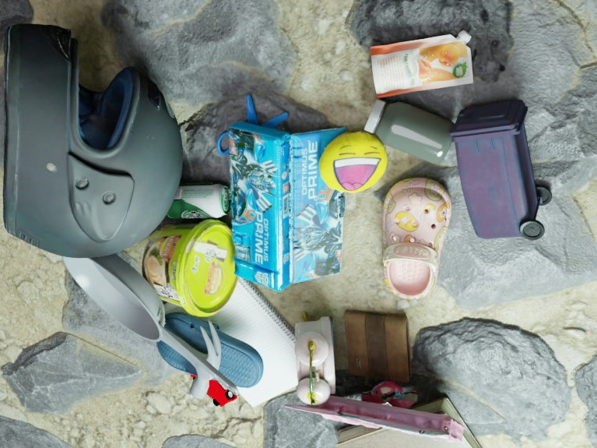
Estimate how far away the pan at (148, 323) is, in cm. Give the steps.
Endpoints: (96, 257), (235, 397)
Real span: about 29.3 cm
Apparent span = sqrt((235 - 96)^2 + (397 - 257)^2) = 197 px
Focal length: about 710 px
Depth = focal length * real span / apparent span = 710 * 29.3 / 197 = 105.6 cm
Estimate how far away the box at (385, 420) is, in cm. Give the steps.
Endpoints: (289, 404), (463, 432)
Real span: about 26.6 cm
Apparent span = sqrt((463 - 289)^2 + (432 - 404)^2) = 176 px
Depth = focal length * real span / apparent span = 710 * 26.6 / 176 = 107.3 cm
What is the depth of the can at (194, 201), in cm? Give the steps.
Endpoints: (173, 201), (230, 201)
Real span: about 8.6 cm
Apparent span = 230 - 173 = 57 px
Depth = focal length * real span / apparent span = 710 * 8.6 / 57 = 107.1 cm
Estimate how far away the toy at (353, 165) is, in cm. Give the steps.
Endpoints: (319, 161), (387, 161)
Real span: about 9.3 cm
Apparent span = 387 - 319 = 68 px
Depth = focal length * real span / apparent span = 710 * 9.3 / 68 = 97.1 cm
